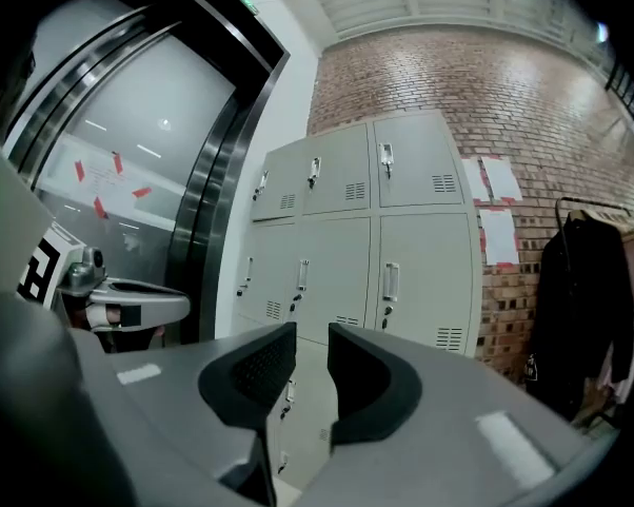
[request] I want to know how far the surface at x=412, y=210 is from the camera. Answer in a sentence.
[reply] The picture puts the surface at x=412, y=210 at a depth of 42.4 cm.
[request] Camera-to-surface at x=226, y=150 range? Answer in a sentence.
[reply] The distance from the camera to the surface at x=226, y=150 is 70.4 cm.
[request] What's the front-to-back distance from the surface at x=402, y=270 to the surface at x=264, y=133, relative to the camera? Answer in a sentence.
[reply] Relative to the surface at x=402, y=270, the surface at x=264, y=133 is further back by 42.2 cm.
[request] Does the camera see the surface at x=450, y=277 from a shorter distance than the surface at x=294, y=162? Return a boolean.
[reply] true
[request] I'd like the distance from the camera to the surface at x=253, y=246. Answer in a sentence.
[reply] The estimated depth of the surface at x=253, y=246 from the camera is 71.7 cm.
